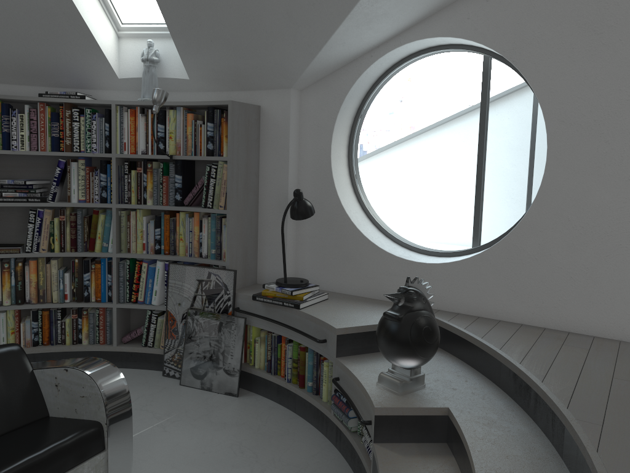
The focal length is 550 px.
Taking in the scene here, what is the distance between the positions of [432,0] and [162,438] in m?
3.07

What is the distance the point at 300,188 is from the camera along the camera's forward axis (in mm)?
4129

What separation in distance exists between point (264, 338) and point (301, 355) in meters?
0.40

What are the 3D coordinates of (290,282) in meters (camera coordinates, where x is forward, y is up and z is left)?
(3.69, -0.42, 0.17)

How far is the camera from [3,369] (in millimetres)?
2555

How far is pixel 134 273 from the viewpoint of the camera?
4.32 metres

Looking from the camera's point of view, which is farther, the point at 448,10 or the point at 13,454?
the point at 448,10

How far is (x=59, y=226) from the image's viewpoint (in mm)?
4163

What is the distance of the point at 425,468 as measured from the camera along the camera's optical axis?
7.65ft

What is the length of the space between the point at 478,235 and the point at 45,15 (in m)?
18.9

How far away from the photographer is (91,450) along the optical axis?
2.39 m

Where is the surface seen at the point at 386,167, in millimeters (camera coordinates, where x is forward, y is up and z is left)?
(24198, 2318, -3180)

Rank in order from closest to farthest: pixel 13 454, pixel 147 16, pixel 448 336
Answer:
pixel 13 454 → pixel 448 336 → pixel 147 16

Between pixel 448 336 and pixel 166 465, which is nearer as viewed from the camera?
pixel 166 465

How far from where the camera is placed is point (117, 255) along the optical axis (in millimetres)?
4167

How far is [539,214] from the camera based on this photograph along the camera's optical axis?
3.24m

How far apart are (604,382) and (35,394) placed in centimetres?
264

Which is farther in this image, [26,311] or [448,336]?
[26,311]

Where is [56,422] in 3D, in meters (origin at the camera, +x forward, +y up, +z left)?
(2.50, -0.93, 1.18)

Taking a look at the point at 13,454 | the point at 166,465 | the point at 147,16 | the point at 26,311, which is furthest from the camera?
the point at 147,16

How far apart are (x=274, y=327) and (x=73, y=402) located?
4.75 feet

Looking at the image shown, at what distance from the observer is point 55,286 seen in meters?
4.16

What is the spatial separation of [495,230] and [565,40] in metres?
37.7
